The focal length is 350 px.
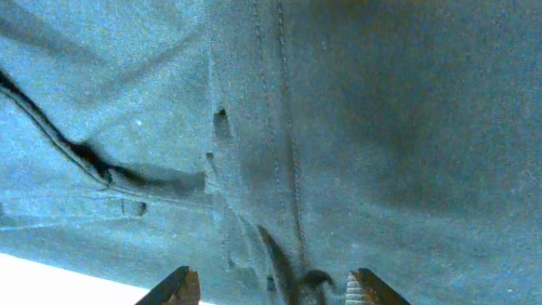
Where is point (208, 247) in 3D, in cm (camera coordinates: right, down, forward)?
(-3.4, 5.2, 19.1)

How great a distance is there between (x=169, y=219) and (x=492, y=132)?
0.154 meters

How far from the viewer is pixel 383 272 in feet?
0.458

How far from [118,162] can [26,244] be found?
108 mm

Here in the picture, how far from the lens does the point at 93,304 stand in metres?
0.231

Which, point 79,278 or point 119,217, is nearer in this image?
point 119,217

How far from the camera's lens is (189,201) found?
0.590ft

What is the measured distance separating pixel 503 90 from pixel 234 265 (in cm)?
14.6

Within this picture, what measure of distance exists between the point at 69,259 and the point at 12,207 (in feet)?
0.150

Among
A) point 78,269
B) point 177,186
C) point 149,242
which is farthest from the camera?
point 78,269

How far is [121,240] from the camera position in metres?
0.204

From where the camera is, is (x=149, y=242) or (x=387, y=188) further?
(x=149, y=242)

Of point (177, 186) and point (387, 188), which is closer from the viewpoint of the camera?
point (387, 188)

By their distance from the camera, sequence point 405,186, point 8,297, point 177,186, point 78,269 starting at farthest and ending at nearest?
point 8,297
point 78,269
point 177,186
point 405,186

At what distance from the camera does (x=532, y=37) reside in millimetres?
91

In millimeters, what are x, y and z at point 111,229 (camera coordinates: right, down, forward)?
(-92, 45, 202)

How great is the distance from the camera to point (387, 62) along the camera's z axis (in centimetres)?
10.0

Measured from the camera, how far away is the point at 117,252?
0.683 feet

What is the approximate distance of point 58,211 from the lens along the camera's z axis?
0.654 ft

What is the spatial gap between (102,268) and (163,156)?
0.100m

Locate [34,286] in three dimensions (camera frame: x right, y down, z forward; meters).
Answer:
(-0.163, 0.092, 0.239)

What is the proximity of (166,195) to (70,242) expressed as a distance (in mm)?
84

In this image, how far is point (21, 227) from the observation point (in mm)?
214
